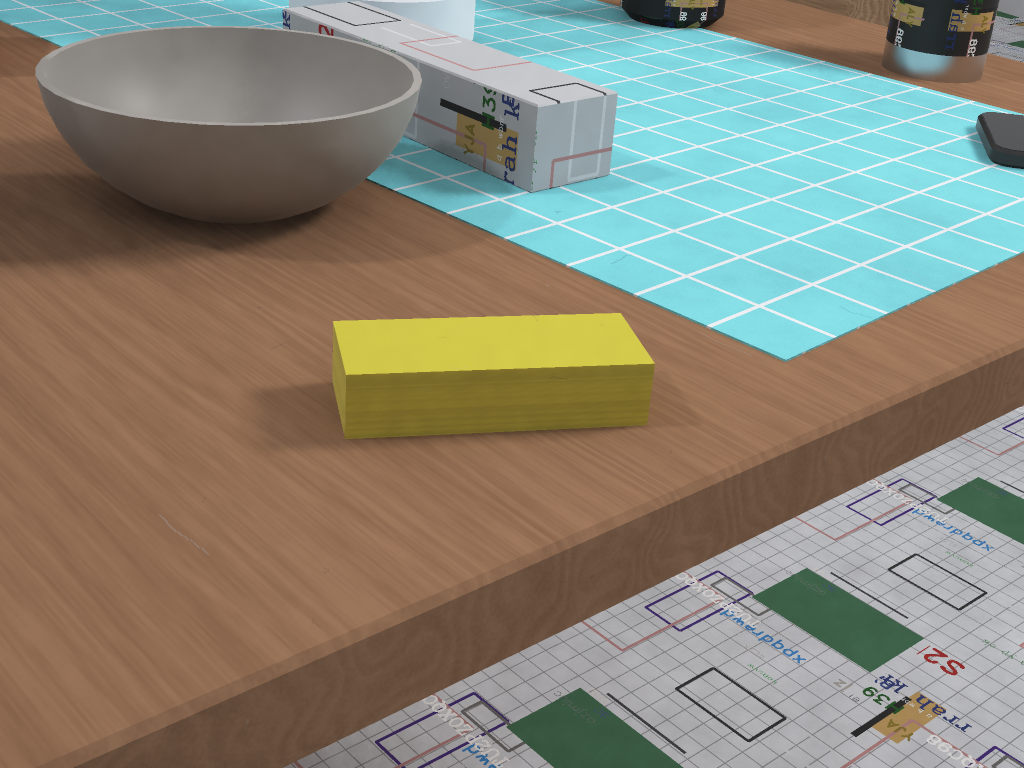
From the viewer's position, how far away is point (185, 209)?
48.5cm

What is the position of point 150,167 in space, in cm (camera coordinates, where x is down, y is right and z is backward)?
(-7.3, -12.2, -46.3)

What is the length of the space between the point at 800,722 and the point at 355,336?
968 millimetres

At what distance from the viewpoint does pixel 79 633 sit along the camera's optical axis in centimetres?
29.0

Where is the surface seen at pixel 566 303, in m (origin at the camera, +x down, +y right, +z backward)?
(-0.027, 0.018, -0.462)

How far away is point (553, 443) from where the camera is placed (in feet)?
1.236

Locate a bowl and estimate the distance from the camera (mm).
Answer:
(229, 91), 571 mm

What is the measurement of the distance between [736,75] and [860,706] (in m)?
0.725

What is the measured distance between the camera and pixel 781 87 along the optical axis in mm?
735

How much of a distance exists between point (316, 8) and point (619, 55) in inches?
7.49

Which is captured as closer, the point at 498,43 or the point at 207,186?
the point at 207,186

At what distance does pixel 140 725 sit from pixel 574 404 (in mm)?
157

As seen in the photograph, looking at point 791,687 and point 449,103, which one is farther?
point 791,687

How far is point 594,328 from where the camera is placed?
1.308ft

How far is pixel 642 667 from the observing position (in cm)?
130.0

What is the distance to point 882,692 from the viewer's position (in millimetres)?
1291

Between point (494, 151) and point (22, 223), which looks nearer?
point (22, 223)

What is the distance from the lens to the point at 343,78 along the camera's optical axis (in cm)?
56.4
